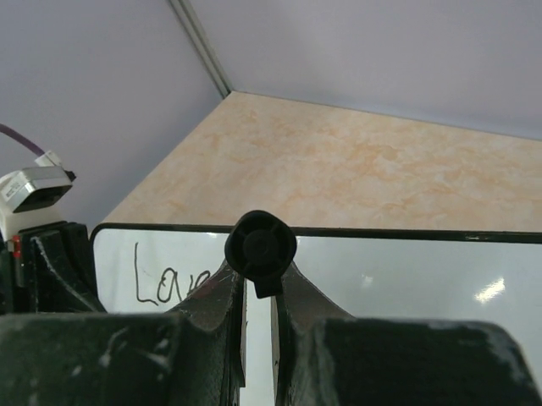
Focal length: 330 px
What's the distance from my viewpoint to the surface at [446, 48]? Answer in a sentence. The scene depth at the surface at [446, 48] is 443 mm.
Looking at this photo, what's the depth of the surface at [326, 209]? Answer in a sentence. Measured from the camera, the surface at [326, 209] is 501 mm away.
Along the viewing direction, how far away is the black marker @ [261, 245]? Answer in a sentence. The black marker @ [261, 245] has a depth from the camera of 80 mm.
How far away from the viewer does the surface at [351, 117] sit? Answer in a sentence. Measured from the camera, the surface at [351, 117] is 607 mm away.
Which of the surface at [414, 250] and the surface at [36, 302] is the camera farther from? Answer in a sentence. Of the surface at [414, 250] and the surface at [36, 302], the more distant from the viewpoint is the surface at [36, 302].
